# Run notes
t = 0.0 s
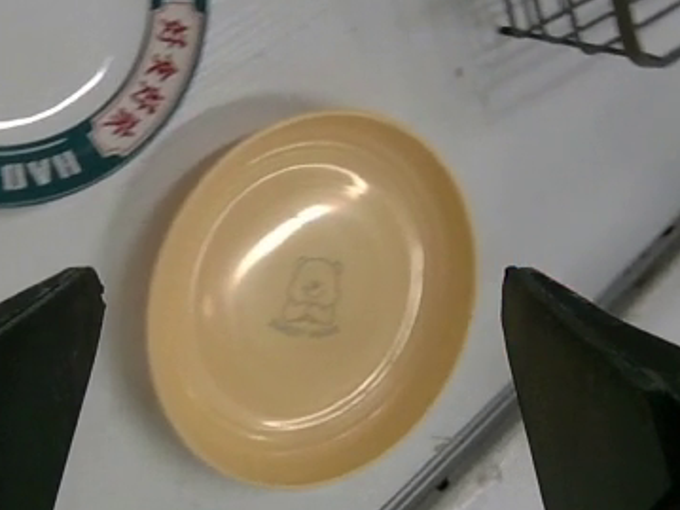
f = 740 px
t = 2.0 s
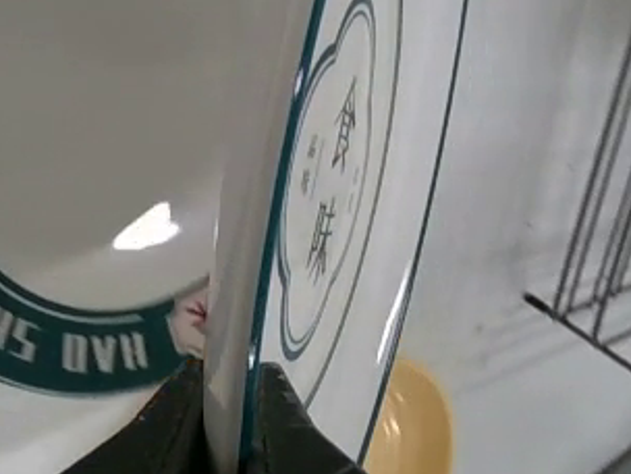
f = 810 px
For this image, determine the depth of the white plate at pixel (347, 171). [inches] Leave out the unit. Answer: 7.1
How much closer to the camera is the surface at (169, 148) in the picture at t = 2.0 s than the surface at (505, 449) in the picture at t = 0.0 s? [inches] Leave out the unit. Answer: 11.1
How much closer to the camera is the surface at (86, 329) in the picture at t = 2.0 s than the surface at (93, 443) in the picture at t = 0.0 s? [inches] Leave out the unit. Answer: 4.6
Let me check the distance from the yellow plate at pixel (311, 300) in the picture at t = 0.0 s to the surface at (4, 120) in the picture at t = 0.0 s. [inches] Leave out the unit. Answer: 7.1
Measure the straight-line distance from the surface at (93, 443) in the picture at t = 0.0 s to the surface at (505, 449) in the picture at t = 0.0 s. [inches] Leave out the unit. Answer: 11.2
